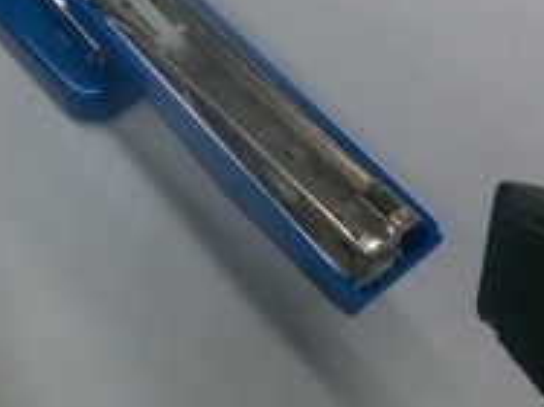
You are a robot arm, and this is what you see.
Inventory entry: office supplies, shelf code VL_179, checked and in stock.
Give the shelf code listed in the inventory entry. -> The shelf code is VL_179.
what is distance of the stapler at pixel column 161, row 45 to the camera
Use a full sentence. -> From where the picture was taken, the stapler at pixel column 161, row 45 is about 6 inches away.
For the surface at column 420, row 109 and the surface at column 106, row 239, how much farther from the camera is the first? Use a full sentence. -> The range offset of the surface at column 420, row 109 beyond the surface at column 106, row 239 is 1 inch.
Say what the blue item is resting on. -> a plain pale grey surface
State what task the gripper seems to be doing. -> possibly approaching an open stapler
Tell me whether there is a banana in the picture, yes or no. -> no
